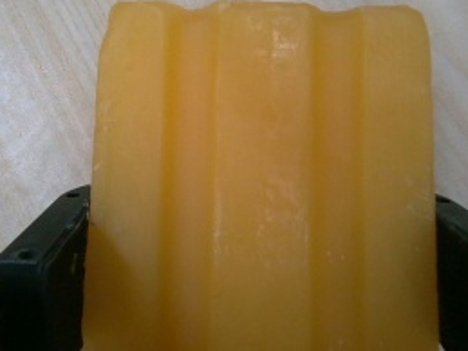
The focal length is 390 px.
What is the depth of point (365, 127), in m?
0.08
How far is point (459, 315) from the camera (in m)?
0.07
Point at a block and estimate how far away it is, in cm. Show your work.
Pixel: (262, 205)
Edge pixels: (91, 198), (432, 198)
Apparent size = 432 - 91 = 341 px
Real size: about 6.9 cm
Distance = focal length * real size / apparent size = 390 * 6.9 / 341 = 7.9 cm
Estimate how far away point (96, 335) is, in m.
0.08
